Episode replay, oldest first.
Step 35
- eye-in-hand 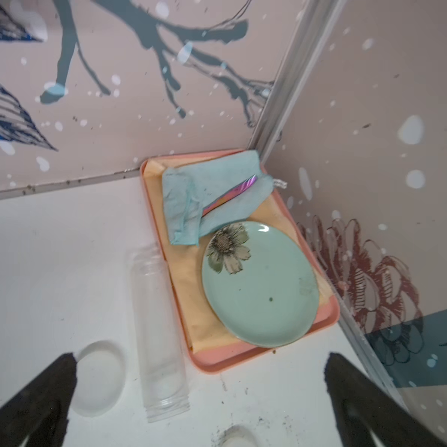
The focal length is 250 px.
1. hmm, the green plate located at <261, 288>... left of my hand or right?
Right.
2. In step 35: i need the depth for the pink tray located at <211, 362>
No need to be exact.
About 353 mm.
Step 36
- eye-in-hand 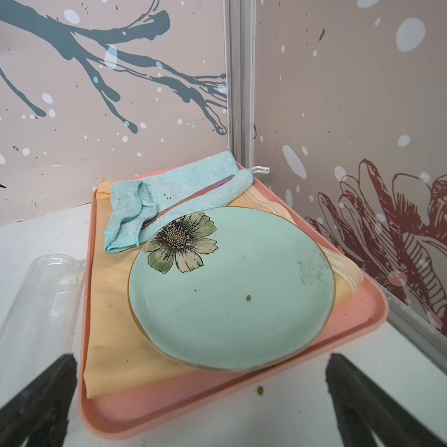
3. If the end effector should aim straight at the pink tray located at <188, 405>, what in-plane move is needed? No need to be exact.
8 mm to the left; 101 mm down.
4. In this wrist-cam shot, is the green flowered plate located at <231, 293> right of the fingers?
Yep.
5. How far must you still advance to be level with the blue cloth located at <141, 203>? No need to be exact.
About 291 mm.
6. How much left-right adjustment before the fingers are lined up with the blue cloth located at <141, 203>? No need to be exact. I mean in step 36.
90 mm to the left.
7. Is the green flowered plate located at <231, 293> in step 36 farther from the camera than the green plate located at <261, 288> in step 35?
Nope.
